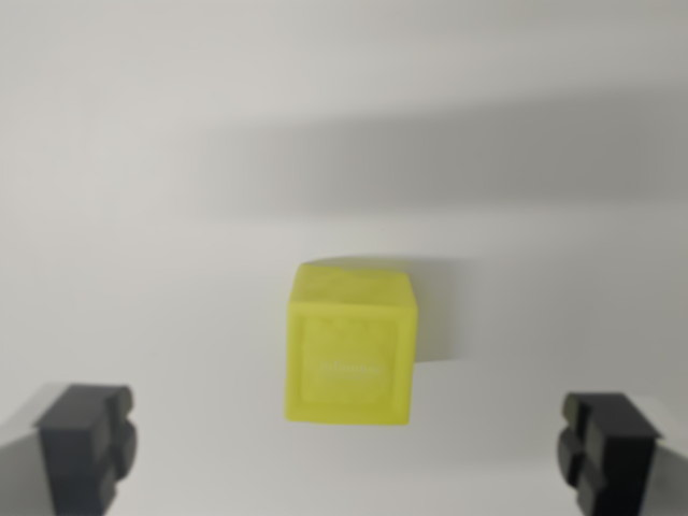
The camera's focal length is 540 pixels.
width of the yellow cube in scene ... 5.2 centimeters
